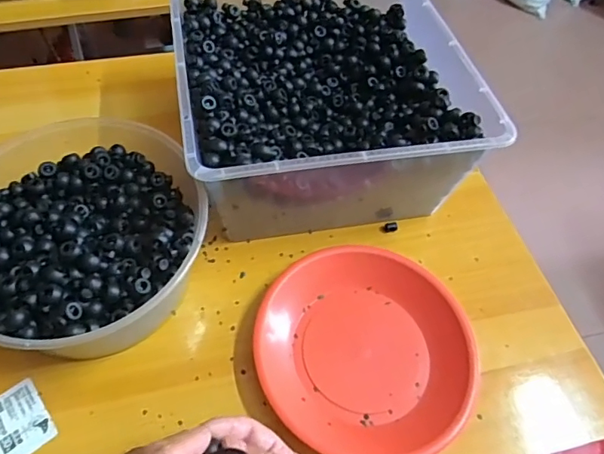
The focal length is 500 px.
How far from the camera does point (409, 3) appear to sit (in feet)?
1.92

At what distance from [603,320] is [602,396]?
0.66 m

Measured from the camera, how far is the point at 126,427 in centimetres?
42.9

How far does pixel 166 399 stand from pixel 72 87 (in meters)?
0.44

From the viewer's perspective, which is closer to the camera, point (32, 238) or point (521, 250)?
point (32, 238)

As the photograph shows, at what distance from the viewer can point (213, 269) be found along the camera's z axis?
0.51 m

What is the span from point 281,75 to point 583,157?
4.172 ft

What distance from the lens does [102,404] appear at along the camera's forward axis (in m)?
0.43

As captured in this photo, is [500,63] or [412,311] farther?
[500,63]

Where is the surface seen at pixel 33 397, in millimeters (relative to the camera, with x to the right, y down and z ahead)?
(-232, 146, 433)

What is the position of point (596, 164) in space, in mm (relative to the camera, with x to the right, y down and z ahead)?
(849, -183, 1470)

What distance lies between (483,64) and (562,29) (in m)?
0.24

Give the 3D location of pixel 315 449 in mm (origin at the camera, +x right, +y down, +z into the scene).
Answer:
(10, 176, 414)

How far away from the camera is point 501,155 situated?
1.62 meters

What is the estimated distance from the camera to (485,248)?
1.814ft

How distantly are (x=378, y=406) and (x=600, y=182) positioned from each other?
1.30m

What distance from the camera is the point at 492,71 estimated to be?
1602 mm

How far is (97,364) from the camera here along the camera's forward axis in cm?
45.2

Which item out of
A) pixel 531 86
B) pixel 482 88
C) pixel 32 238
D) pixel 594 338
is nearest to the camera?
pixel 32 238

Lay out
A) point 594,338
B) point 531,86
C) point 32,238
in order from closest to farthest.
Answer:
point 32,238, point 594,338, point 531,86

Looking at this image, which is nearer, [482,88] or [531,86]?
[482,88]

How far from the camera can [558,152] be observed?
1.54 m

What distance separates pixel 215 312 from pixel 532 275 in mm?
332
